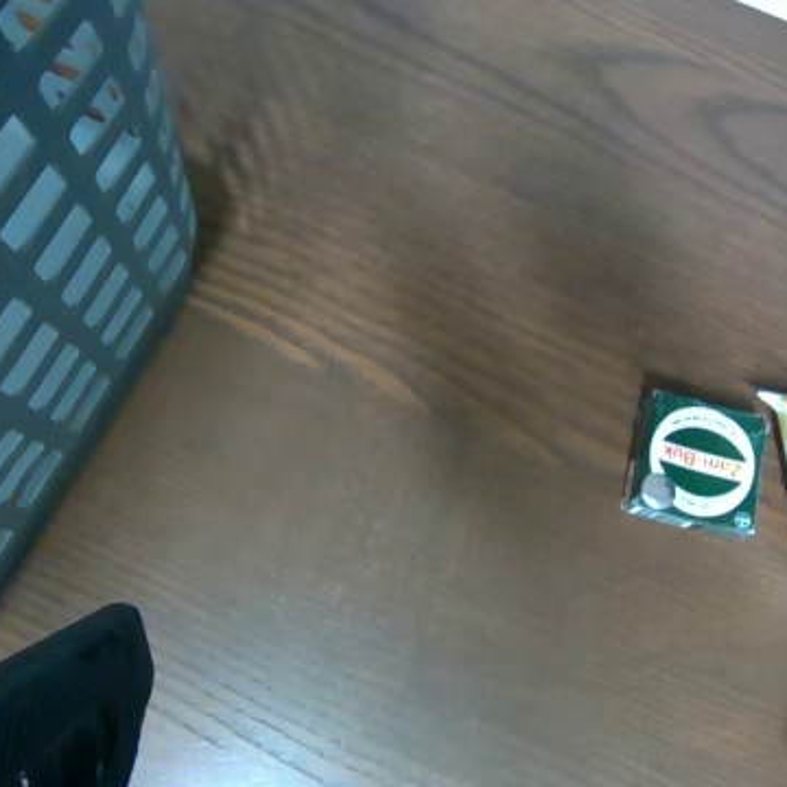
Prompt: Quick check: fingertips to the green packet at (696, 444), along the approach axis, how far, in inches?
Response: 9.5 inches

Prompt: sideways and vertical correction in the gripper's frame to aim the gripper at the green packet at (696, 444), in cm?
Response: 10.6 centimetres to the right, then 10.8 centimetres down

